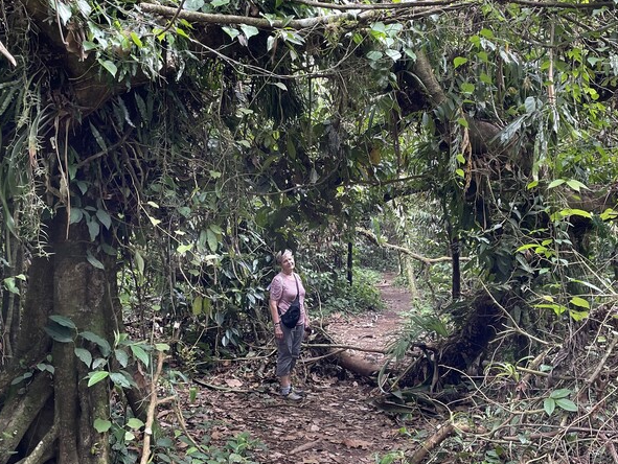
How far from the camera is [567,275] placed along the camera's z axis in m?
4.73

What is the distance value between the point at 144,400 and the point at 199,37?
105 inches

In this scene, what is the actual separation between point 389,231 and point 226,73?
8.63 meters

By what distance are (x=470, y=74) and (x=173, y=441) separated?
13.3 ft

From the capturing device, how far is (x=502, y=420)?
3.79 metres

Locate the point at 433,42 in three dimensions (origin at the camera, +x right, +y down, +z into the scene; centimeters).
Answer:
(105, -159, 463)

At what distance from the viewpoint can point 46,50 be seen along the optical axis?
134 inches

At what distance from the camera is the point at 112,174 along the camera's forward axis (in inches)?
160

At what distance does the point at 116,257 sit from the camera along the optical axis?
4.36 metres

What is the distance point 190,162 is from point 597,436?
3.40 metres

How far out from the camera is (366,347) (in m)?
7.96

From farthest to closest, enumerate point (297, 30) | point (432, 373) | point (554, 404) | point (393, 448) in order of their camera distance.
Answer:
point (432, 373), point (393, 448), point (297, 30), point (554, 404)

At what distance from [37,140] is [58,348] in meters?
1.50

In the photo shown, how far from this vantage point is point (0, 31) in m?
3.28

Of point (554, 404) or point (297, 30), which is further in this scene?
point (297, 30)

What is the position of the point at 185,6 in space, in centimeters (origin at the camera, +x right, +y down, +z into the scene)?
(-76, -140, 360)

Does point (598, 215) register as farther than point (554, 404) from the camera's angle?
Yes

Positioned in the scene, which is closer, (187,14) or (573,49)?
(187,14)

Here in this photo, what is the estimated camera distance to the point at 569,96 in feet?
15.1

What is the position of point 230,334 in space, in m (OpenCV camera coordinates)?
(-1.10, 1.46, 7.96)

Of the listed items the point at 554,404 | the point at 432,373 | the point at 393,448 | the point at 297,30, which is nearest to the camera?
the point at 554,404

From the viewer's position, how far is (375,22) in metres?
4.02

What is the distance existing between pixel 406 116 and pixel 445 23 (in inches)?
37.6
